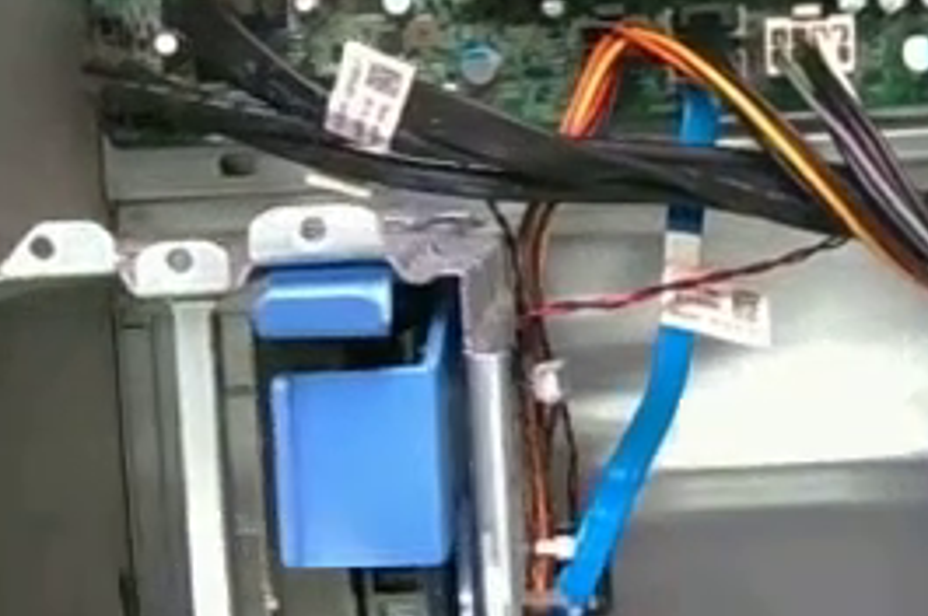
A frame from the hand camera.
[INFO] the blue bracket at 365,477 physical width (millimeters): 25
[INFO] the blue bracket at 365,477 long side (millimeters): 39
